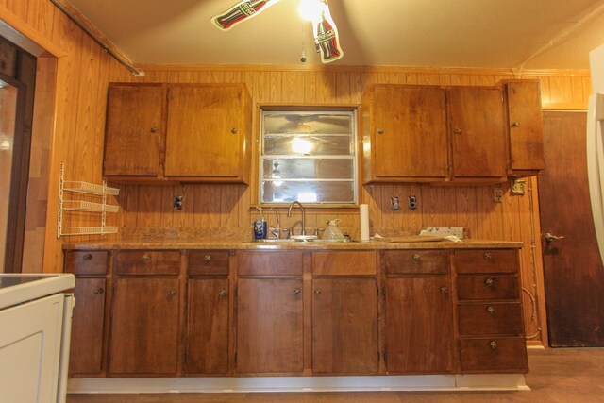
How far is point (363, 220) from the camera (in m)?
2.285
